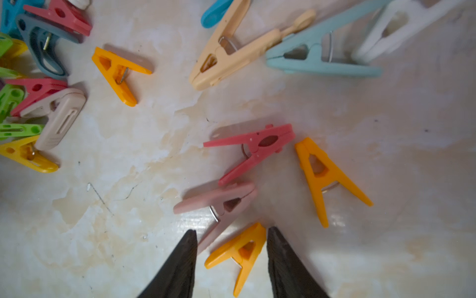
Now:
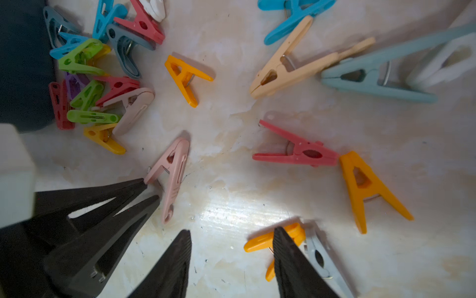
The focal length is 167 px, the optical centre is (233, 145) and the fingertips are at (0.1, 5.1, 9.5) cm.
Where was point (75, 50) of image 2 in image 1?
out of view
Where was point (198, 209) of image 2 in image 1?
[150, 226]
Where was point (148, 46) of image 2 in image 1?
[71, 39]
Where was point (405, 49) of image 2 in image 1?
[344, 18]
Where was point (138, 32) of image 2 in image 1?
[55, 21]
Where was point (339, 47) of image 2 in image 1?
[282, 25]
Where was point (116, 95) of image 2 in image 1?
[35, 101]
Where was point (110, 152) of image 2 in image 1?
[37, 172]
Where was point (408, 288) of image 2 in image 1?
[377, 278]
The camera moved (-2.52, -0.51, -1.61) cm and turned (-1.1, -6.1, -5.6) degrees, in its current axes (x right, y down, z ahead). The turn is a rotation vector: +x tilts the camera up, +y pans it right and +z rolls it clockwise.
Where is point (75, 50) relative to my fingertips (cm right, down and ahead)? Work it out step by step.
Same point in image 1: out of view, so can't triangulate
Estimated depth ≈ 16.8 cm
Right of the camera ≈ -15.9 cm
Down from the camera ≈ -9.0 cm
From the fingertips = (right, down, depth) - fingertips = (-15.9, -9.0, 16.8) - (0.1, 5.1, 9.5) = (-16.0, -14.1, 7.3) cm
Between the fingers? no
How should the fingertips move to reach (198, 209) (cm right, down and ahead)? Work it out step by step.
Same point in image 1: (150, 226)
Lens distortion: small
Without the rotation = (150, 226) rotated by (1.1, 6.1, 5.6) degrees = (165, 211)
Shift in x = 165 - 198 = -33 px
Pixels from centre = 165 - 233 = -68 px
Depth = (focal length · move right - pixels from centre · move ahead) / shift = (167 · (-2.52) - (-68) · (-1.61)) / (-33) = (-420.84 - 109.48) / (-33) = -530.32 / (-33) = 16.1 cm
Right of the camera ≈ -3.4 cm
Down from the camera ≈ 5.8 cm
From the fingertips = (right, down, depth) - fingertips = (-3.4, 5.8, 16.1) - (0.1, 5.1, 9.5) = (-3.5, 0.7, 6.6) cm
Between the fingers? no
